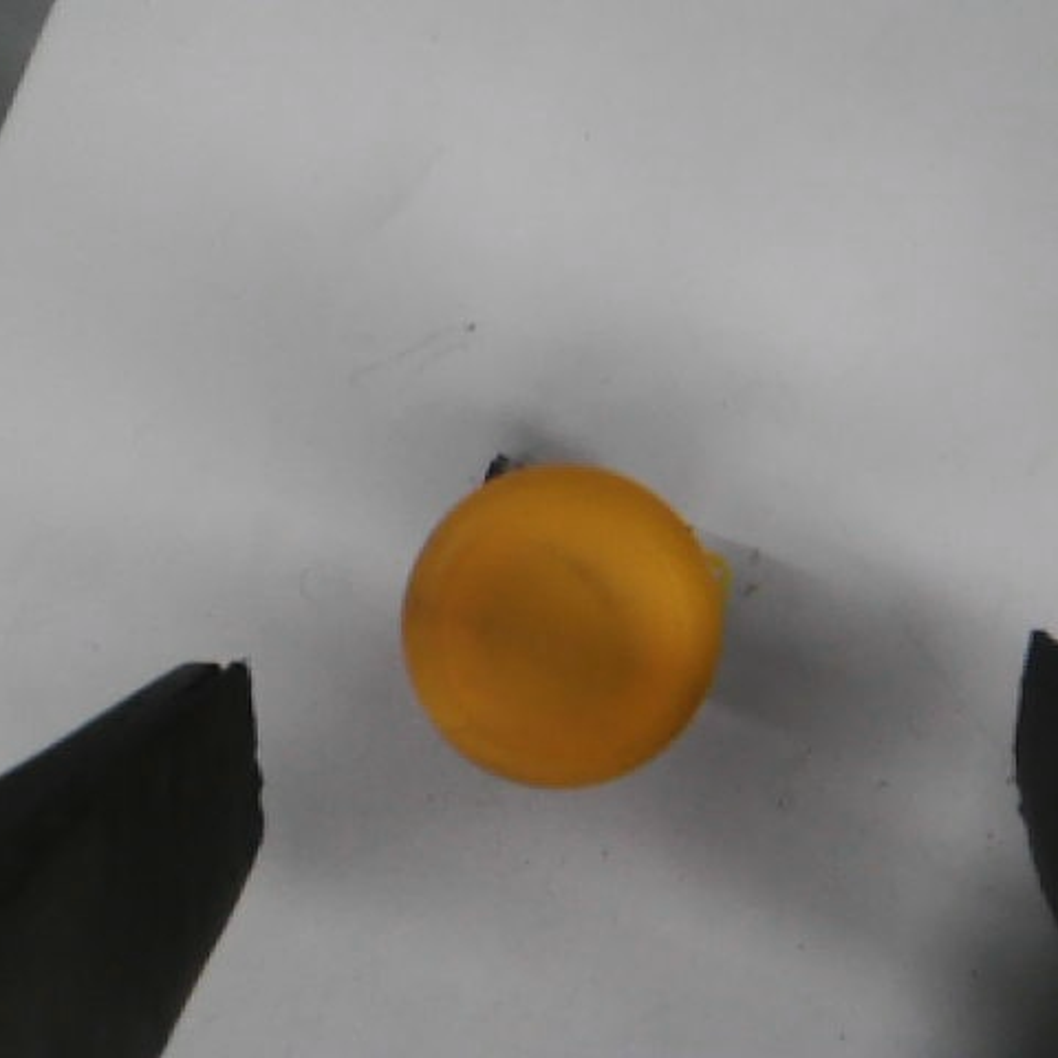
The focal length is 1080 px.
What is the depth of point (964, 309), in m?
0.208
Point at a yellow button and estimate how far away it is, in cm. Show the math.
Position in the image: (563, 600)
Opposite edges: (447, 738), (673, 512)
Span in pixels = sqrt((673 - 447)^2 + (738 - 512)^2) = 320 px
True span ≈ 3.9 cm
Depth = focal length * true span / span in pixels = 1080 * 3.9 / 320 = 13.2 cm
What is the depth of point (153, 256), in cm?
20.0
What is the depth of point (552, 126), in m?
0.203
